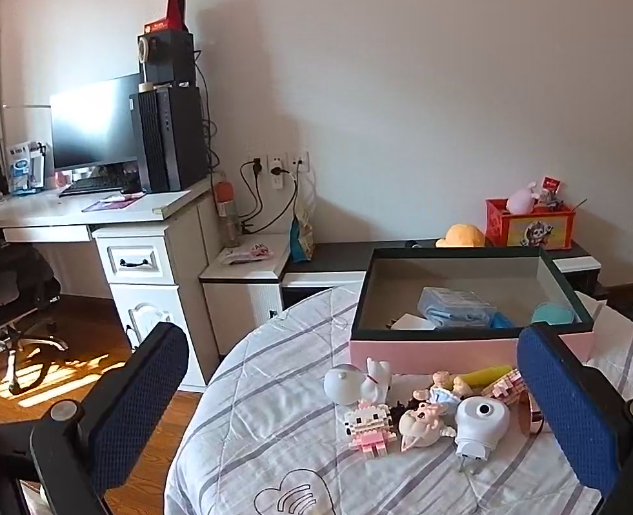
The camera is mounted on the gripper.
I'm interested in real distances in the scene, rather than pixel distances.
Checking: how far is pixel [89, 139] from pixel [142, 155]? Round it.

47 centimeters

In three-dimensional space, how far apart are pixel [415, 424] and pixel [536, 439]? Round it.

12 centimeters

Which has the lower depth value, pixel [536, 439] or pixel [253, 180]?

pixel [536, 439]

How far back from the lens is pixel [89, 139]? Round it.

150 centimeters

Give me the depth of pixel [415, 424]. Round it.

33 centimeters

